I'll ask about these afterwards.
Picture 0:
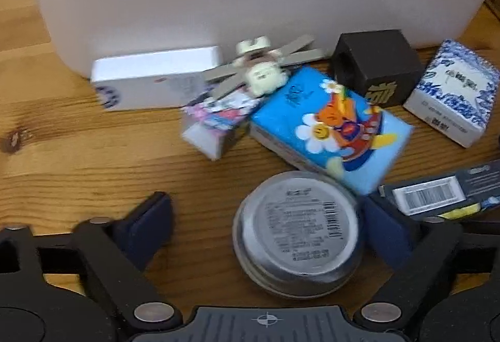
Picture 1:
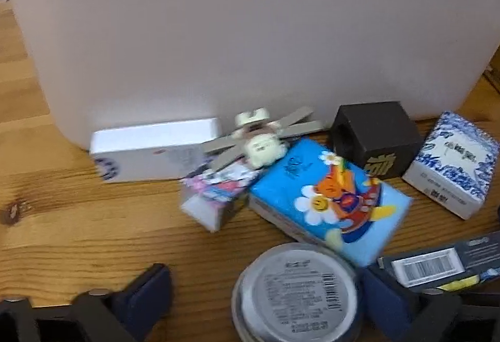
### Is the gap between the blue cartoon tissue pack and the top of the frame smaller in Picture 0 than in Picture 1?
yes

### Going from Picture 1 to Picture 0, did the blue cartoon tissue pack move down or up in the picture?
up

